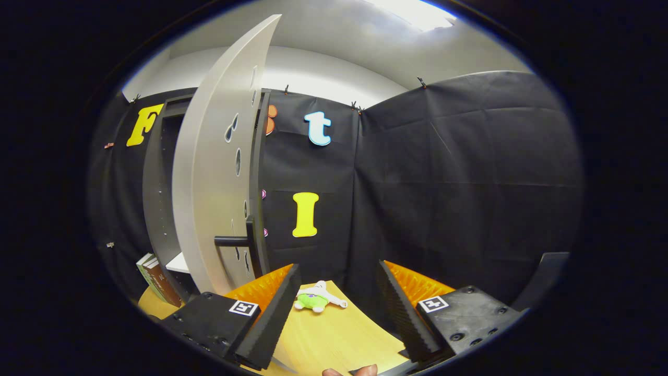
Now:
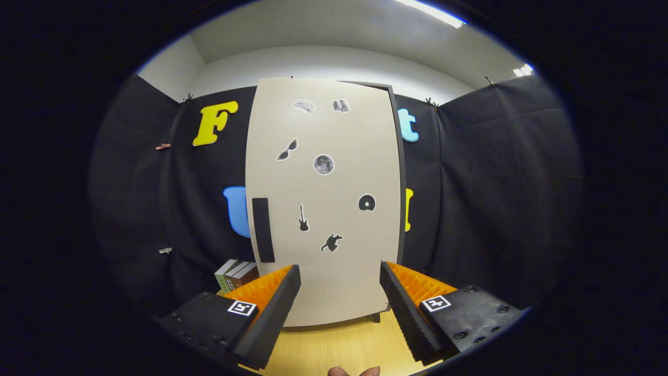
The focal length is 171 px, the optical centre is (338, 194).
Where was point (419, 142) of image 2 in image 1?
[331, 146]
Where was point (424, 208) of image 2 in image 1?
[331, 213]
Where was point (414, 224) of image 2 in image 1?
[320, 229]
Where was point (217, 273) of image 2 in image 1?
[137, 264]
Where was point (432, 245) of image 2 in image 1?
[344, 250]
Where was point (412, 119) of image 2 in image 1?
[327, 122]
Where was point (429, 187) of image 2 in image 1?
[339, 192]
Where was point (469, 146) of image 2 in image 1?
[385, 150]
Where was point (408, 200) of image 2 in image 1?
[313, 204]
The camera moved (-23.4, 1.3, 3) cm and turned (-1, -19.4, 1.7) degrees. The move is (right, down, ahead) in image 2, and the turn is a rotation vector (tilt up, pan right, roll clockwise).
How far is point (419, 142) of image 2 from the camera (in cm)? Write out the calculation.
Same point in image 1: (331, 146)
Lens distortion: too large to triangulate
Depth by eye ≈ 98.4 cm
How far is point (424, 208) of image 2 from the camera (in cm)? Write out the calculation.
Same point in image 1: (331, 213)
Lens distortion: too large to triangulate
Depth by eye ≈ 100.6 cm
